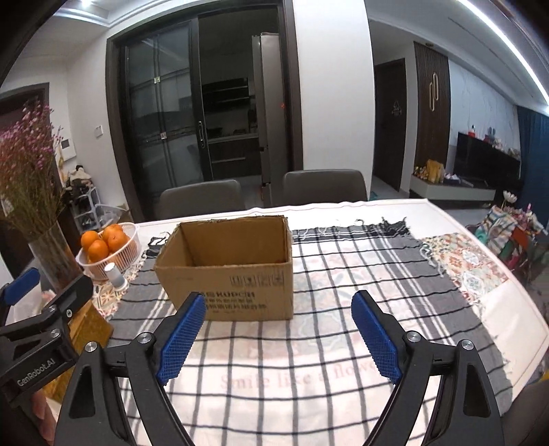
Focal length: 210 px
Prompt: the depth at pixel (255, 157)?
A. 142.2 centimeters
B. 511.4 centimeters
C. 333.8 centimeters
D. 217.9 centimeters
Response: C. 333.8 centimeters

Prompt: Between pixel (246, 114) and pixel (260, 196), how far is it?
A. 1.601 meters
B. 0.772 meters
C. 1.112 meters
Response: A. 1.601 meters

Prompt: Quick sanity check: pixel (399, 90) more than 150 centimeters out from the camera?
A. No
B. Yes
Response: B. Yes

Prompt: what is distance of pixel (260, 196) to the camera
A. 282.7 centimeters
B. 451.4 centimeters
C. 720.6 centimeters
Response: A. 282.7 centimeters

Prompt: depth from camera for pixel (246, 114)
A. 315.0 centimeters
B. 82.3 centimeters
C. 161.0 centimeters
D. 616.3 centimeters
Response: A. 315.0 centimeters

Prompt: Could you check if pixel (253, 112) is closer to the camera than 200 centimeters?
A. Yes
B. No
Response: B. No

